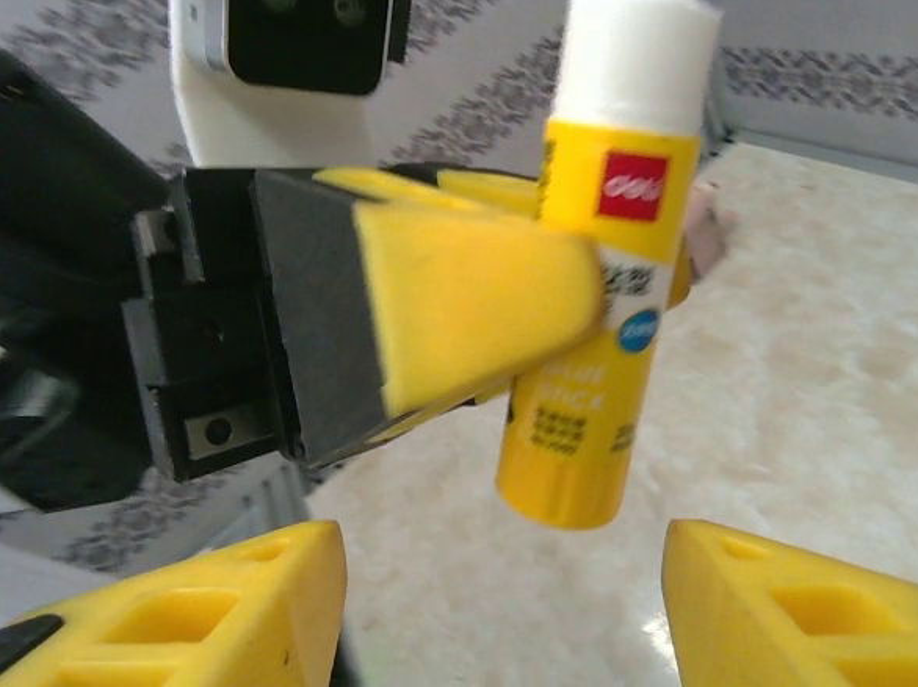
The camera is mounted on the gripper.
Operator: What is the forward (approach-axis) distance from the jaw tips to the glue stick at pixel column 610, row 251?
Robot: 2.2 cm
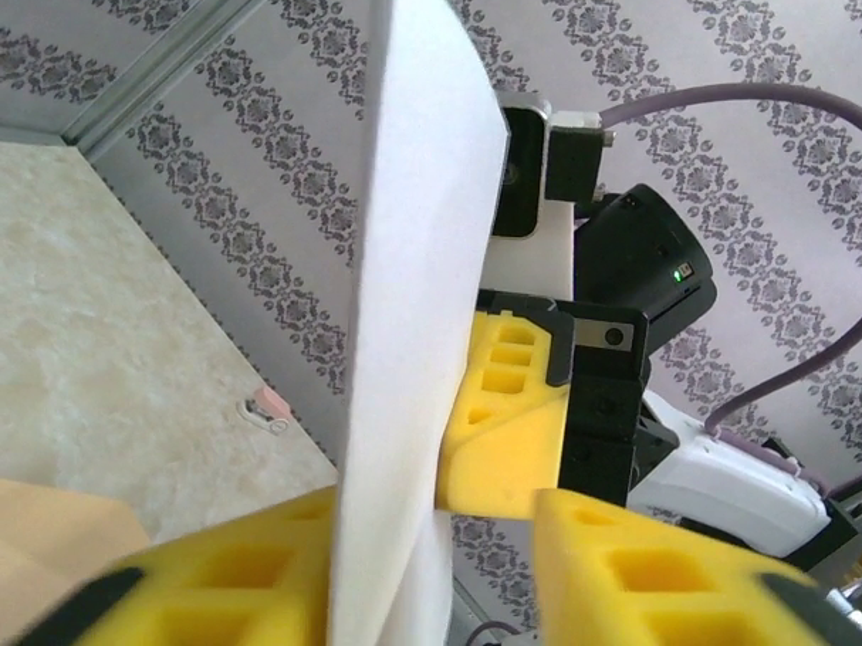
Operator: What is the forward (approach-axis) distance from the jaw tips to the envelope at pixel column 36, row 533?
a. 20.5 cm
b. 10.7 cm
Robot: a
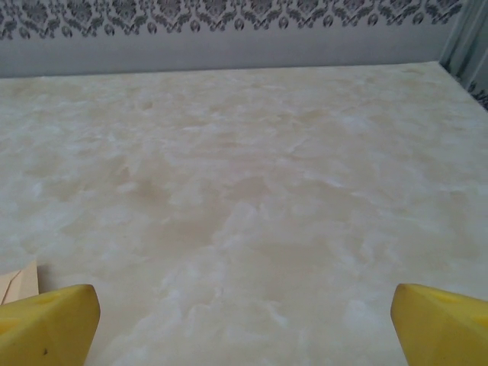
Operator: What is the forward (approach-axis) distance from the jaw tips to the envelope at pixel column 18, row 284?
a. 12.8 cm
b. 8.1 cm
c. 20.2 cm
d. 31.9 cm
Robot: b
